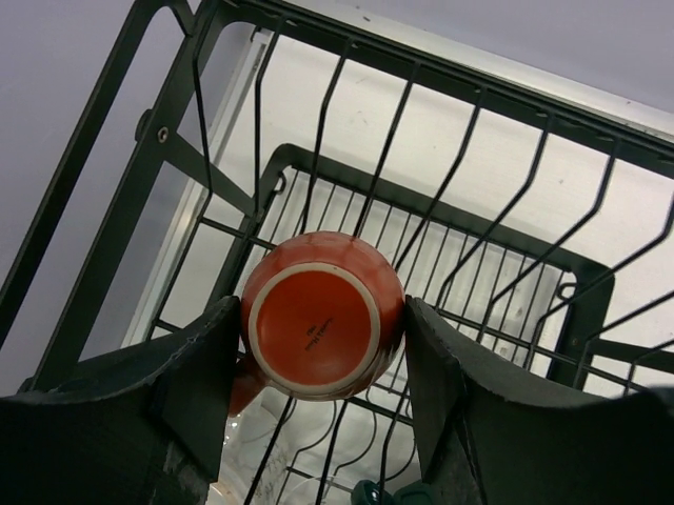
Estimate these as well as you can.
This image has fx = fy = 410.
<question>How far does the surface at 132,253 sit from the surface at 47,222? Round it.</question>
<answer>27 centimetres</answer>
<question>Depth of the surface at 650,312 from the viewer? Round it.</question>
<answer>37 centimetres</answer>
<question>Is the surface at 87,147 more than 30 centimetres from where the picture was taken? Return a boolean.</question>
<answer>False</answer>
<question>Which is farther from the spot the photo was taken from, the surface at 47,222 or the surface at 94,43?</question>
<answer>The surface at 94,43</answer>
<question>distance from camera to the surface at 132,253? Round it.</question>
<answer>36 centimetres</answer>
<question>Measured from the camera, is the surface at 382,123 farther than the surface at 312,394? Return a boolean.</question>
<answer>True</answer>
